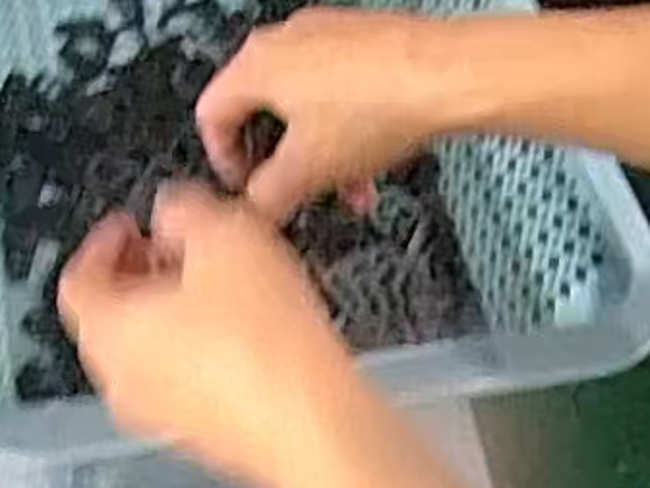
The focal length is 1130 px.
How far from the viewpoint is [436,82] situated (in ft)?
1.189

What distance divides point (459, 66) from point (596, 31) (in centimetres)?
4.3

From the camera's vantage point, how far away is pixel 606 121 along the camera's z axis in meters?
0.357

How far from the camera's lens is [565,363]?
453 mm

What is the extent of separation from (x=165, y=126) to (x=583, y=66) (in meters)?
0.298

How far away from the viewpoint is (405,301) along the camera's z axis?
0.576m

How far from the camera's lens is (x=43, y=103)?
0.600 meters

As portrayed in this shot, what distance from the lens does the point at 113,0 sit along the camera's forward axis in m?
0.651

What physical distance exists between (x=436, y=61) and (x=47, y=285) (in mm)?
264

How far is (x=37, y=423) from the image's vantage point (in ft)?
1.324

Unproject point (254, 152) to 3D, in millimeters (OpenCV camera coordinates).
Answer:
(-27, -35, 434)

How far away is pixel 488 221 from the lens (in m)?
0.578

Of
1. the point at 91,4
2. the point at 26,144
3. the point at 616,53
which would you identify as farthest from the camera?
the point at 91,4

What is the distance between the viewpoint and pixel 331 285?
566 mm

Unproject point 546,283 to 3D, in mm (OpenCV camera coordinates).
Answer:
(100, 17, 537)

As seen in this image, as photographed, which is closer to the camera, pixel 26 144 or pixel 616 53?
pixel 616 53

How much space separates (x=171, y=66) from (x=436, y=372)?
26.6 cm

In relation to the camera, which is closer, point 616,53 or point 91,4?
point 616,53

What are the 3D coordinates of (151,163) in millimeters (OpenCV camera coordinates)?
(-90, -42, 585)

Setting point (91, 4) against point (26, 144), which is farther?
point (91, 4)

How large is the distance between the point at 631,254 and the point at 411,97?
0.531ft

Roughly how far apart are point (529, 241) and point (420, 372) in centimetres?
13.1

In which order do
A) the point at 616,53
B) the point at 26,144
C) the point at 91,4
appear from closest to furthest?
1. the point at 616,53
2. the point at 26,144
3. the point at 91,4
